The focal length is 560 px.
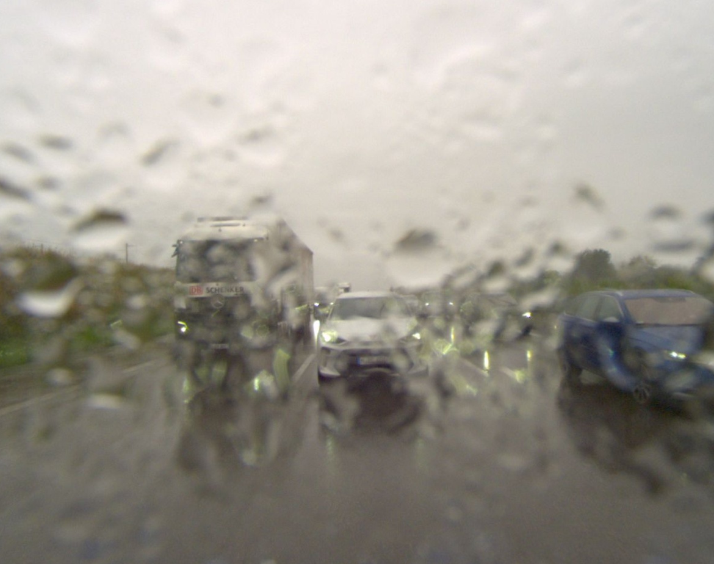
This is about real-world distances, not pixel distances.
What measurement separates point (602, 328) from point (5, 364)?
13.6 meters

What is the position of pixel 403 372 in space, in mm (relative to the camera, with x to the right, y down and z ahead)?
(761, 1474, 9044)

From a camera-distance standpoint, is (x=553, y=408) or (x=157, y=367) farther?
(x=157, y=367)

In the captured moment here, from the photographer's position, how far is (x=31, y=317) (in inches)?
838

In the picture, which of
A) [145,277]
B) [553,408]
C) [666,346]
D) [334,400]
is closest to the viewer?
[666,346]

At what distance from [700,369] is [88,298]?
28.2 meters

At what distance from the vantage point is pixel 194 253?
14.8 meters

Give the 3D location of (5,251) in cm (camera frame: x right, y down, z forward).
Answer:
(-1624, -139, 2586)

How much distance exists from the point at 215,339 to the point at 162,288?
2699 centimetres

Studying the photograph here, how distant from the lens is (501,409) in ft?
25.1

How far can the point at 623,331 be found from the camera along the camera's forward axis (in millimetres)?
7619

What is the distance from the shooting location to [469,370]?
11.4m

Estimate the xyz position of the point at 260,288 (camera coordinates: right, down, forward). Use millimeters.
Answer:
(-2503, 174, 14430)

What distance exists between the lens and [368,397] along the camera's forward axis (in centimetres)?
839

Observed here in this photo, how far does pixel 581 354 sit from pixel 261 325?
27.4 feet

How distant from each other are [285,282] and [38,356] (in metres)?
7.31

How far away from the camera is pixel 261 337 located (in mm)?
14430

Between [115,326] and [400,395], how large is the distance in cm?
2200

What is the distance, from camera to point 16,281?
22.3 meters

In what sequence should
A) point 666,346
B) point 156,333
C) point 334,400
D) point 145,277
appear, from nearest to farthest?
point 666,346, point 334,400, point 156,333, point 145,277

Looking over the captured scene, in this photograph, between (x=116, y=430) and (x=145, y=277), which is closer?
(x=116, y=430)

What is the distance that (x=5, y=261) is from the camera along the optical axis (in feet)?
85.0
